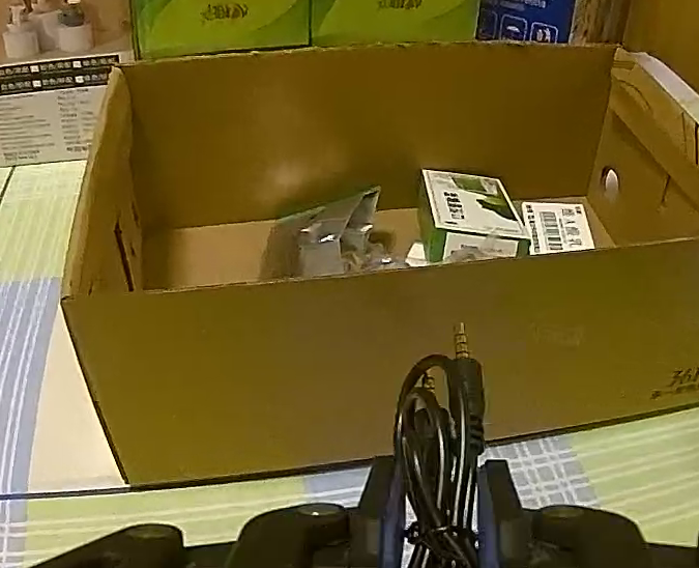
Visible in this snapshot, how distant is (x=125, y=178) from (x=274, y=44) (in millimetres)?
194

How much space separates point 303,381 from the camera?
0.339 metres

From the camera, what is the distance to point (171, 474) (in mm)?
371

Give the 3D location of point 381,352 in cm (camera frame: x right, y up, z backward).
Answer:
(1.4, -3.0, -33.3)

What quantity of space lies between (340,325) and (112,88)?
0.702 ft

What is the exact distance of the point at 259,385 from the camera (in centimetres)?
33.6

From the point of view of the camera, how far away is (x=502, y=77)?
0.488 meters

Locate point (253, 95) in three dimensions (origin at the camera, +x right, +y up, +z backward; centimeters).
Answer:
(-6.2, 11.7, -47.2)

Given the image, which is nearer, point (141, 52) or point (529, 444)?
point (529, 444)

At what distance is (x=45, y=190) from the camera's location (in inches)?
22.47

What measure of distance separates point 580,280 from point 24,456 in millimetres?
301

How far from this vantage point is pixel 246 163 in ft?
1.651

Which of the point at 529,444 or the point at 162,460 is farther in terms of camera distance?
the point at 529,444

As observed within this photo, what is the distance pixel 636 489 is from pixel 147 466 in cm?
25.0

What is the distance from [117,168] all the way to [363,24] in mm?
252

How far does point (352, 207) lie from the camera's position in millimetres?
460

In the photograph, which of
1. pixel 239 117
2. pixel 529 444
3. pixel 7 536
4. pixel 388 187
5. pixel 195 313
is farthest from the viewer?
pixel 388 187

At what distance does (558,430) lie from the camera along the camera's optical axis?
406 mm

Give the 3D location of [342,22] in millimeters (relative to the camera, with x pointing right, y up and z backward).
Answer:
(-9, 199, -565)

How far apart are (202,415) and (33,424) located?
5.04 inches

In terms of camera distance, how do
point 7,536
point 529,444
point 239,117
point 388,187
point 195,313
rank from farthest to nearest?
1. point 388,187
2. point 239,117
3. point 529,444
4. point 7,536
5. point 195,313

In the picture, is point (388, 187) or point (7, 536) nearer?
point (7, 536)

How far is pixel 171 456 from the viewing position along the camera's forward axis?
0.362 metres
